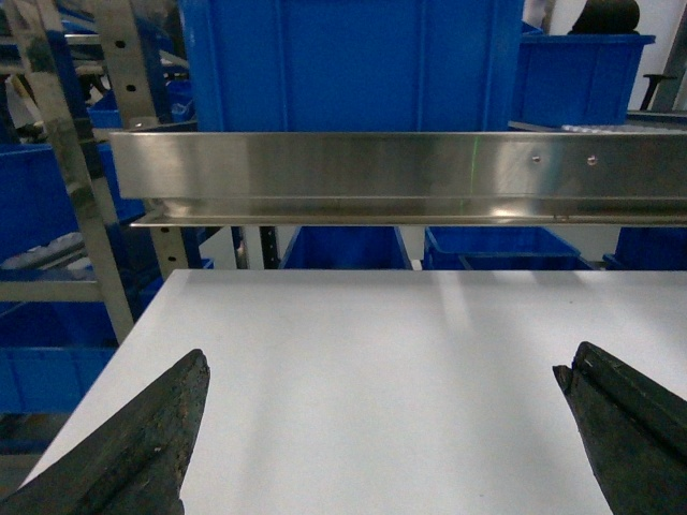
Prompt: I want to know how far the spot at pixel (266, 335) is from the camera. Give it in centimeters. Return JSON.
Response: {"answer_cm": 44.8}

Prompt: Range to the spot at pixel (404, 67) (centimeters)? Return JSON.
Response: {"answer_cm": 42.4}

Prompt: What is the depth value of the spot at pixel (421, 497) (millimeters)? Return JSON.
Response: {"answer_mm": 296}

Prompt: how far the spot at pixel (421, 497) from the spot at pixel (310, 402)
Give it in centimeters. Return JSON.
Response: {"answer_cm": 11.9}

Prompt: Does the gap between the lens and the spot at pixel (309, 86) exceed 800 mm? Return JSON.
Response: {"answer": false}

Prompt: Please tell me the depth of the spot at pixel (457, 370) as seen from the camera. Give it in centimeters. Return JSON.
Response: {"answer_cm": 40.3}

